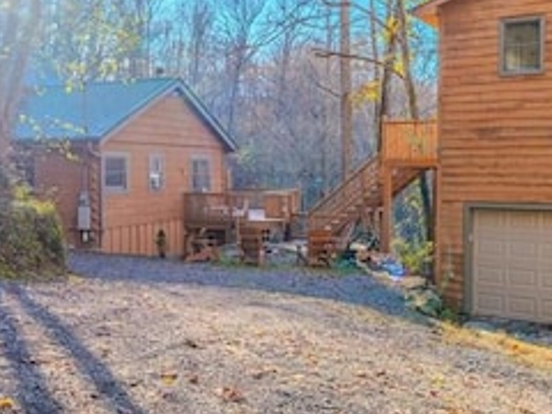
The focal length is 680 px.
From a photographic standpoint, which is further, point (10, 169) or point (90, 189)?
point (90, 189)

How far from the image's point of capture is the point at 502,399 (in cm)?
498

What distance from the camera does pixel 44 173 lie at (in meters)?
18.8

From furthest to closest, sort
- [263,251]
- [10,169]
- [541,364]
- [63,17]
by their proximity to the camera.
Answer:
[263,251] → [63,17] → [10,169] → [541,364]

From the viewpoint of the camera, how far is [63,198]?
18.3 metres

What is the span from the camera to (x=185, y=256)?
18.7m

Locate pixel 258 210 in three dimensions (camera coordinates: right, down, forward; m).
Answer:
(-0.44, 0.07, 18.52)

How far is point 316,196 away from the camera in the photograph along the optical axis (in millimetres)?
28980

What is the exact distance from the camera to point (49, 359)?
4482mm

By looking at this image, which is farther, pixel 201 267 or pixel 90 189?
pixel 90 189

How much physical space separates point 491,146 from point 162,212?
37.5 ft

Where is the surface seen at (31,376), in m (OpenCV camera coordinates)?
(-1.42, 0.98, 4.07)

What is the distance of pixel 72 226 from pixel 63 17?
5.98 m

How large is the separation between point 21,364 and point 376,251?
13.8m

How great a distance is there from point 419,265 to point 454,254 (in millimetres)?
2636

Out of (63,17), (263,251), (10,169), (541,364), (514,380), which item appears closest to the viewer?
(514,380)

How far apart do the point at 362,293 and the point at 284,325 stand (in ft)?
17.8

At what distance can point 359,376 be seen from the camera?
508 centimetres

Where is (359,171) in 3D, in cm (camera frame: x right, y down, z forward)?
(209, -90, 1677)

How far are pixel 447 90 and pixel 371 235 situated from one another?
8.56 m

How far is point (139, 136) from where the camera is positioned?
61.9 feet

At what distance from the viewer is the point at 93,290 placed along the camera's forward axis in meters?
7.80

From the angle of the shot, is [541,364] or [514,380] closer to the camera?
[514,380]
